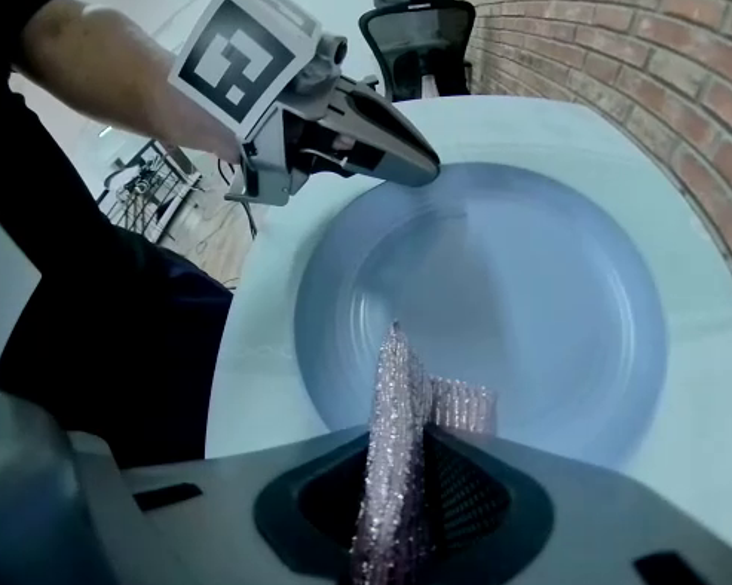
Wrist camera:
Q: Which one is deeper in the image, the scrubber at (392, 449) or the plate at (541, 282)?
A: The plate
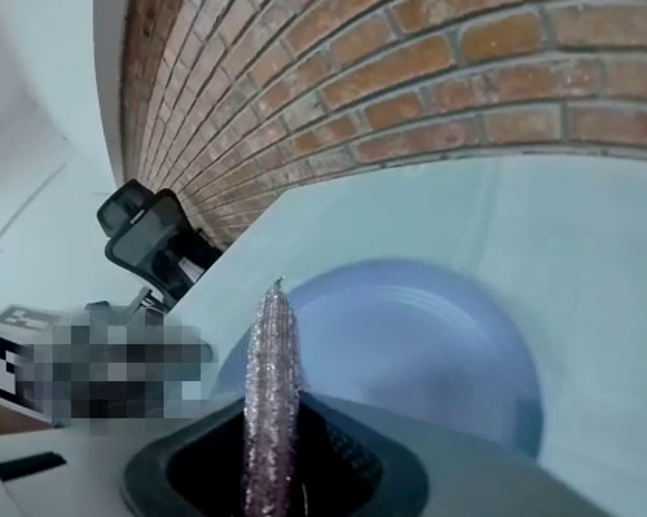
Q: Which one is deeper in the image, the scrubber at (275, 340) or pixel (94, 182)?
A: Pixel (94, 182)
